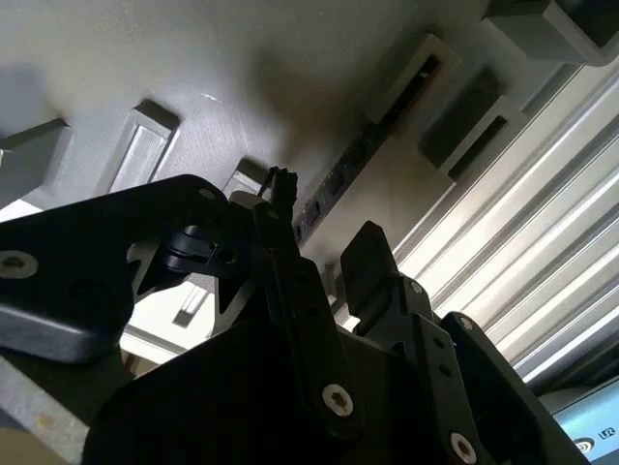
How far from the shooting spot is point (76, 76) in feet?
0.499

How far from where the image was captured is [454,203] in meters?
0.194

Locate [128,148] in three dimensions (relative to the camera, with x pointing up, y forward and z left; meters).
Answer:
(0.035, 0.160, 0.076)

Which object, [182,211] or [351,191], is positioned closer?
[182,211]

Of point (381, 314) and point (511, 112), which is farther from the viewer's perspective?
point (511, 112)

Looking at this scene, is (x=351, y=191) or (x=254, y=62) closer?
(x=254, y=62)

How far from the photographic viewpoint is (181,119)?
162mm

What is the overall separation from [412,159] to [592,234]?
0.117 m

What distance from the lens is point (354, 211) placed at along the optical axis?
18.5cm

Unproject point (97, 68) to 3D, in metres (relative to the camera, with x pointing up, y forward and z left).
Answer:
(0.065, 0.151, 0.084)

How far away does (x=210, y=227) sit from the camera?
0.100 metres

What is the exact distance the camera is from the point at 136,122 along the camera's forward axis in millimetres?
154

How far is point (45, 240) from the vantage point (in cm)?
6.9

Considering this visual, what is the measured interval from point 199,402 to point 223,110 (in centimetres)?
12.8

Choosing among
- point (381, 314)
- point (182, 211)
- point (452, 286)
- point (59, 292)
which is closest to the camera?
point (59, 292)

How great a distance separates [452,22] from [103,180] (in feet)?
0.520

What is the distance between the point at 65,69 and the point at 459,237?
198 mm

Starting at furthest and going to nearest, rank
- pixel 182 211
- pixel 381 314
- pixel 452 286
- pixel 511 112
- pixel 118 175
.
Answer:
1. pixel 452 286
2. pixel 118 175
3. pixel 511 112
4. pixel 381 314
5. pixel 182 211

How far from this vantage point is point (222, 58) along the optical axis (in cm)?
15.1

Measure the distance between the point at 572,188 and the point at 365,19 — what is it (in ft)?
0.442

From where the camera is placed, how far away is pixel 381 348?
3.59 inches

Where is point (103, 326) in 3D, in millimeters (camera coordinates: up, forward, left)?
(-15, 61, 33)

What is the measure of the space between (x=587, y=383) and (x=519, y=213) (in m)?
0.148
